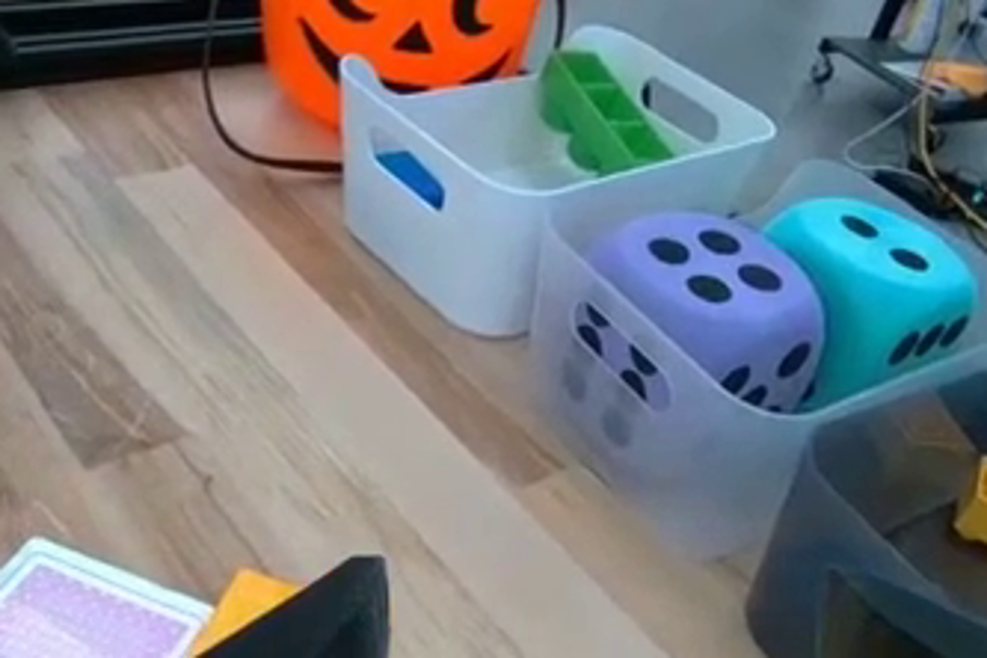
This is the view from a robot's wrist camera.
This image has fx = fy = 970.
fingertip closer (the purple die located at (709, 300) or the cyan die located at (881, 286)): purple die
